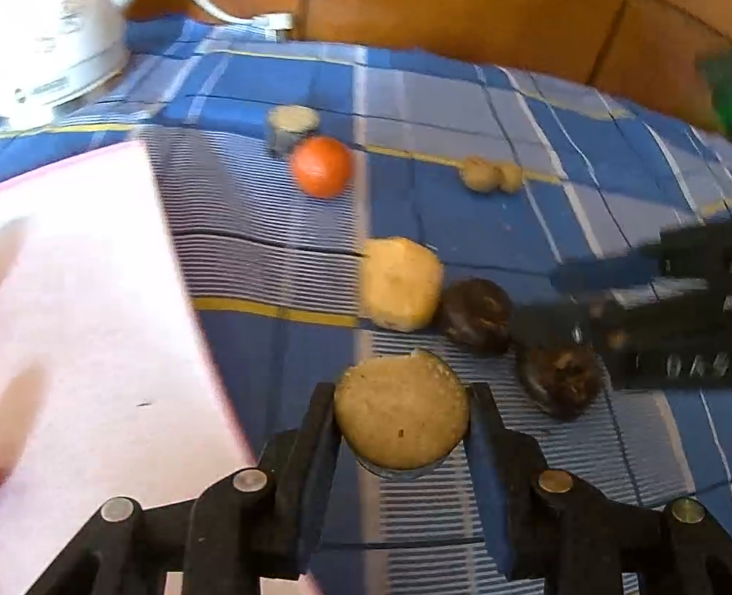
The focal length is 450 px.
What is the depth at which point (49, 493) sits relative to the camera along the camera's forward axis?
0.464ft

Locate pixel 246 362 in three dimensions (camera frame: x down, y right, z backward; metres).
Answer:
(0.030, -0.054, -0.199)

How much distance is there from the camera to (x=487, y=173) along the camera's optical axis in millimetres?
302

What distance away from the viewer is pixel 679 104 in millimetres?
523

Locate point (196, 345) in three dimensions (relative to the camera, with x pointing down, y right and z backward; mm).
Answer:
(19, -67, -169)

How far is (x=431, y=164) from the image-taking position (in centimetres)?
32.3

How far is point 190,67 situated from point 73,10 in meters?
0.140

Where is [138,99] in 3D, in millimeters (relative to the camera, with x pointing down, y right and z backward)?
(-168, -202, -327)

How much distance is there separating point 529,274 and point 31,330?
29.0cm

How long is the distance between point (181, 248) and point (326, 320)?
9.2 cm

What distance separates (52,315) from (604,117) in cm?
55.8

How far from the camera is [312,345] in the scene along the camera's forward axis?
211mm

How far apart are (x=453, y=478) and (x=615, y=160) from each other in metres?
0.371

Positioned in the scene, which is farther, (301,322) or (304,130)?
(304,130)

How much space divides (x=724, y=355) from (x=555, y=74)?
534mm

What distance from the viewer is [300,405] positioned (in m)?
0.191

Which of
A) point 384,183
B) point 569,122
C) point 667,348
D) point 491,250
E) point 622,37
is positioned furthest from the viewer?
point 622,37

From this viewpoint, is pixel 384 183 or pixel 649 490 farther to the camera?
pixel 384 183

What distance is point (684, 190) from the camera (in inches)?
14.81

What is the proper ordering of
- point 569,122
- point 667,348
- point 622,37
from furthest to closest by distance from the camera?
point 622,37 → point 569,122 → point 667,348

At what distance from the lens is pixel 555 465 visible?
187 millimetres

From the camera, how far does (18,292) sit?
19.5 centimetres

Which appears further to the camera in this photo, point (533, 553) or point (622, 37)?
point (622, 37)
